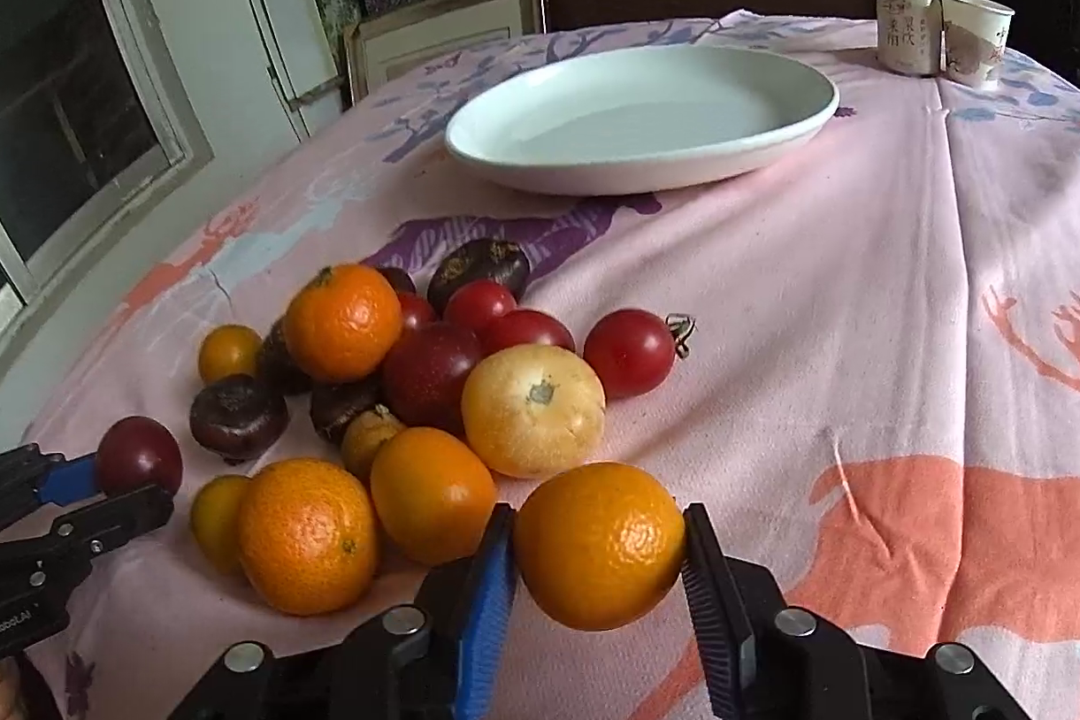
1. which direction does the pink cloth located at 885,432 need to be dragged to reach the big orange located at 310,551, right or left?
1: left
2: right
1
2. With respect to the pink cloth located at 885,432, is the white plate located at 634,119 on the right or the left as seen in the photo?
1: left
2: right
1
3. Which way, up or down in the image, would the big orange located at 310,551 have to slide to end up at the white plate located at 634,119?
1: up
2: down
1
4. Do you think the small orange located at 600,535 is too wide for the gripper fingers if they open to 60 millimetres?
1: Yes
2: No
2
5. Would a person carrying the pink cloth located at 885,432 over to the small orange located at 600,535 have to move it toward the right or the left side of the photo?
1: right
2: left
2
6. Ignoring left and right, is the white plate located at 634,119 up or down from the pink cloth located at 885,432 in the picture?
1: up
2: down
1
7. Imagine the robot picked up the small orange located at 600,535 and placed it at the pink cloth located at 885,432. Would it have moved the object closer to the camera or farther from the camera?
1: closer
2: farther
2
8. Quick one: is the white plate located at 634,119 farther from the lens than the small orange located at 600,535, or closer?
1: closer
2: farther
2
